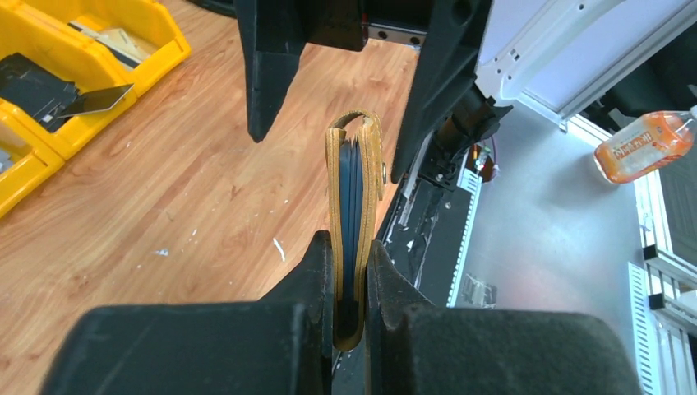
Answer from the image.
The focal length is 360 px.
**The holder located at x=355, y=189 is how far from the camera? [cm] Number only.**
11.2

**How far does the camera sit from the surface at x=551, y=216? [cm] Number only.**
66.8

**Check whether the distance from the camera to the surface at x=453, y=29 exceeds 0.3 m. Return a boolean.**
False

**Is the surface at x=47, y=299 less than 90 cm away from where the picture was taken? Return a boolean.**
True

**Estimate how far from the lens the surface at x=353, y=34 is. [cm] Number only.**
20.9

